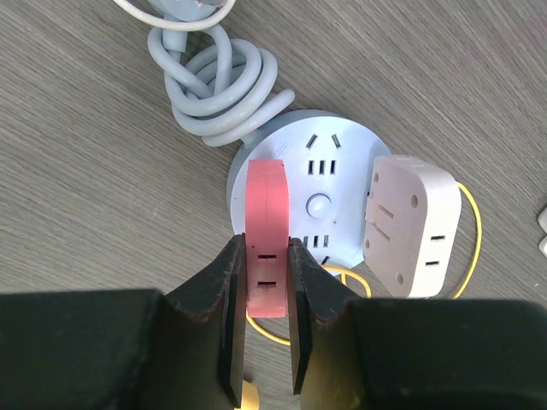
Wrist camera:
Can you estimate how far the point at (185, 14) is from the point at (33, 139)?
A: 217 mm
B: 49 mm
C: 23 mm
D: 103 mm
D
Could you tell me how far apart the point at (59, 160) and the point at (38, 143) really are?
12 mm
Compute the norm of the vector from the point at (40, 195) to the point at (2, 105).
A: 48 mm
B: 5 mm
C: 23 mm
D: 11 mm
A
